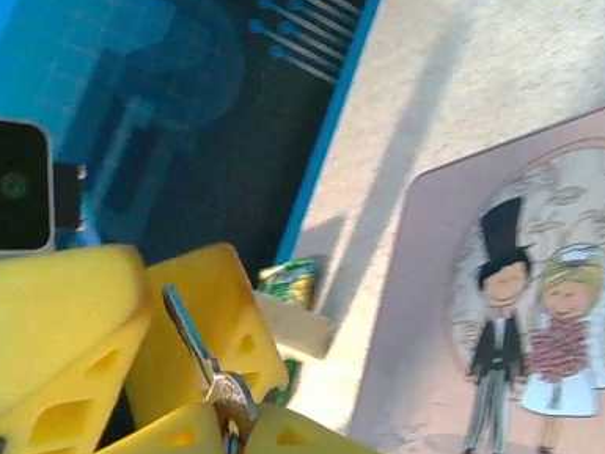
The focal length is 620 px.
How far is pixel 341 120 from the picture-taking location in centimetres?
77.2

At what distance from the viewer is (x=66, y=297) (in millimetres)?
103

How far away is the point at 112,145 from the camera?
0.737 meters

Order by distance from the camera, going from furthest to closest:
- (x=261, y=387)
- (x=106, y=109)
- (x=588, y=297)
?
(x=106, y=109) > (x=588, y=297) > (x=261, y=387)

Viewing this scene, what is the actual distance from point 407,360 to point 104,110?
0.542m

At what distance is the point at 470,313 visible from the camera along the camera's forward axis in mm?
306

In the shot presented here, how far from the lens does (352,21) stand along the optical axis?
2.896 ft

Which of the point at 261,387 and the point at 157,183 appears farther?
the point at 157,183

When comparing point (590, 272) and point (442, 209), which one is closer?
point (590, 272)

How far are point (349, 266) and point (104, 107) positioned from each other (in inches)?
14.32

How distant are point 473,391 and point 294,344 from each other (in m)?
0.303

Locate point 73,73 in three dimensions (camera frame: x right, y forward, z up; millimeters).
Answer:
(-279, 718, 188)

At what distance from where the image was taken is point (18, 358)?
0.099 metres

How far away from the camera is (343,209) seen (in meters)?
0.674

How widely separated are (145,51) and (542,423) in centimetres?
65.6

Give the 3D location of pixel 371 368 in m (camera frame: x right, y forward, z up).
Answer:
(0.038, 0.359, -0.080)

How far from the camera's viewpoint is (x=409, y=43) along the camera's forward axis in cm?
68.9
